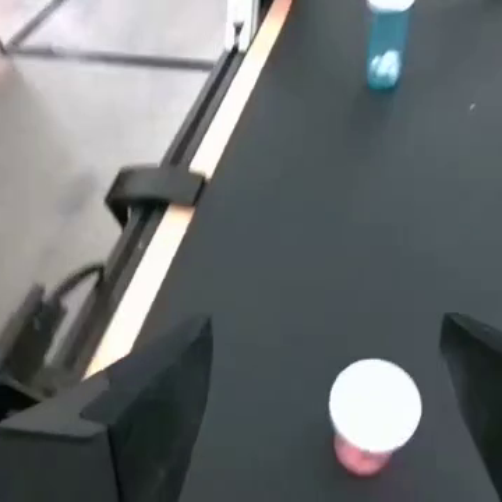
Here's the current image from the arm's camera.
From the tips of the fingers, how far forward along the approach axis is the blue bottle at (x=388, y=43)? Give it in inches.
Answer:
About 8.7 inches.
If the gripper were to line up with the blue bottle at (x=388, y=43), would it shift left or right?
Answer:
The answer is right.
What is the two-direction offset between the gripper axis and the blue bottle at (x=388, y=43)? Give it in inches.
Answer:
It's 2.2 inches to the right and 3.2 inches up.
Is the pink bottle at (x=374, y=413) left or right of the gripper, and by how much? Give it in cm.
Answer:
Just about 1.7 centimeters to the right.
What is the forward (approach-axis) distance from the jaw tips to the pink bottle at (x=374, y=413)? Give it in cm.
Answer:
I'd say 1.3 centimeters.
